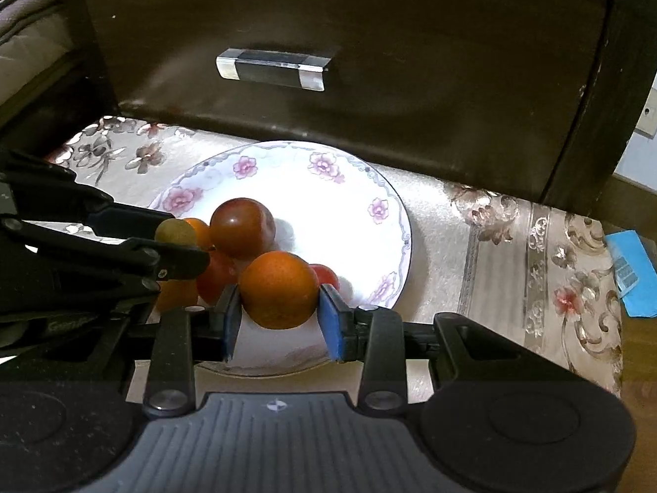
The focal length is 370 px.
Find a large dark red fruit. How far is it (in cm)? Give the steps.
Pixel: (242, 224)
Endpoints: (210, 228), (275, 228)
Apparent size = 275 - 210 = 65 px
Actual size ≈ 4.1 cm
Depth = focal length · actual size / apparent size = 370 · 4.1 / 65 = 23.3 cm
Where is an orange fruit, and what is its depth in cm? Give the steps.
Pixel: (278, 286)
Endpoints: (271, 251), (287, 328)
Apparent size = √((287 - 271)² + (328 - 251)²) = 79 px
Actual size ≈ 3.0 cm
Depth = focal length · actual size / apparent size = 370 · 3.0 / 79 = 14.1 cm
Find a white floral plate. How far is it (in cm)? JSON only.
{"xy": [339, 215], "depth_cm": 25.6}
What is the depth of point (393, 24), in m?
0.21
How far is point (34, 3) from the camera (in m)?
0.31
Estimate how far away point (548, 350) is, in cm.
16.8
